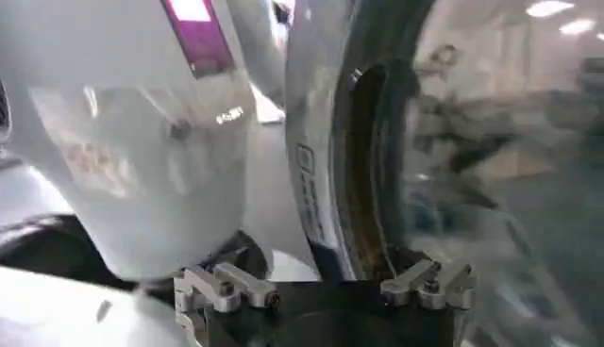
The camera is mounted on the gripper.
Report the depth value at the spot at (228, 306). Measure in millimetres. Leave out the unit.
132
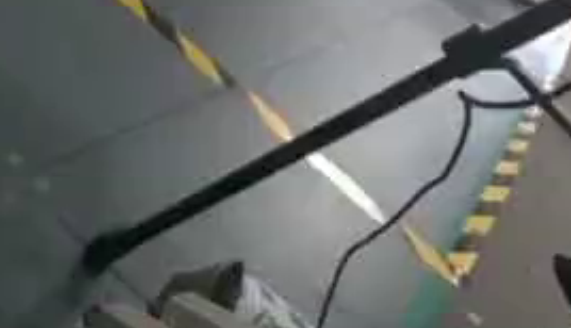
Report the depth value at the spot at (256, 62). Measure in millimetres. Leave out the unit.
1262
